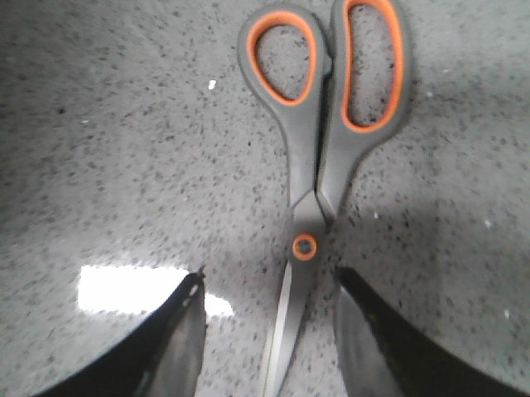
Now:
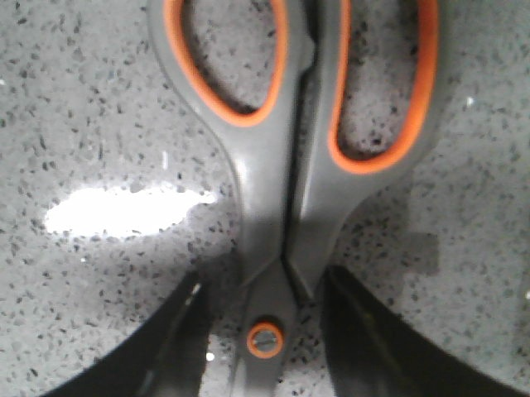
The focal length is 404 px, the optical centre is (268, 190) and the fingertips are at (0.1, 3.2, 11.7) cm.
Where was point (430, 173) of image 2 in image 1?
[408, 139]
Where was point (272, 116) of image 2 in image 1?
[307, 98]
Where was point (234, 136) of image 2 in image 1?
[284, 112]
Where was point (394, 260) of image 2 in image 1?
[390, 197]
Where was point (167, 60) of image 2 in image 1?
[246, 69]
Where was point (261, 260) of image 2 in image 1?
[301, 189]
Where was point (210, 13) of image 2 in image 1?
[271, 48]
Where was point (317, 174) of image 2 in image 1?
[335, 133]
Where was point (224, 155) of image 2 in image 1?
[278, 127]
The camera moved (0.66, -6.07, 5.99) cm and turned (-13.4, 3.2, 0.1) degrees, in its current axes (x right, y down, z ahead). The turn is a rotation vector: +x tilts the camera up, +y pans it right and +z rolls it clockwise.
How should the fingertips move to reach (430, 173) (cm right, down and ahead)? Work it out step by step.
Match in image 1: (408, 139)
Lens distortion: small
Without the rotation = (408, 139) rotated by (13.4, -3.2, -0.1) degrees = (390, 40)
Shift in y = 40 − 173 = -133 px
Pixels from centre = 40 − 190 = -150 px
Depth = (focal length × move down − pixels from centre × move ahead) / shift = (404 × (-6.07) − (-150) × 5.99) / (-133) = (-2452.28 − (-898.5)) / (-133) = -1553.78 / (-133) = 11.7 cm
Right of the camera = (x − centre x) × depth / focal length = (430 − 268) × 11.7 / 404 = 4.7 cm
Down from the camera = (y − centre y) × depth / focal length = (173 − 190) × 11.7 / 404 = -0.5 cm
Offset = (right, down, depth) − fingertips = (4.7, -0.5, 11.7) − (0.1, 3.2, 11.7) = (4.6, -3.7, 0.0) cm
Is that point where the fingertips would close? no
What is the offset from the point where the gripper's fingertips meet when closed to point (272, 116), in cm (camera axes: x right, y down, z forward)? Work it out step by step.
Match in image 1: (307, 98)
Lens distortion: small
Without the rotation = (307, 98) rotated by (13.4, -3.2, -0.1) degrees = (286, -9)
Shift in y = -9 − 116 = -125 px
Pixels from centre = -9 − 190 = -199 px
Depth = (focal length × move down − pixels from centre × move ahead) / shift = (404 × (-6.07) − (-199) × 5.99) / (-125) = (-2452.28 − (-1192.01)) / (-125) = -1260.27 / (-125) = 10.1 cm
Right of the camera = (x − centre x) × depth / focal length = (272 − 268) × 10.1 / 404 = 0.1 cm
Down from the camera = (y − centre y) × depth / focal length = (116 − 190) × 10.1 / 404 = -1.8 cm
Offset = (right, down, depth) − fingertips = (0.1, -1.8, 10.1) − (0.1, 3.2, 11.7) = (0.0, -5.0, -1.6) cm
Is that point where the fingertips would close? no
